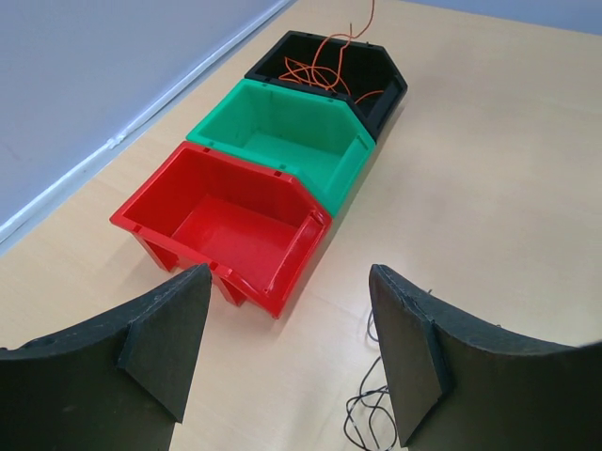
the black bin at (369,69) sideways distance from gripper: Right 9.3 cm.
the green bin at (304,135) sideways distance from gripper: Right 0.8 cm.
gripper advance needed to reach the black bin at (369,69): 38.2 cm.
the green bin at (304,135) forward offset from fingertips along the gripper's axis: 30.3 cm.
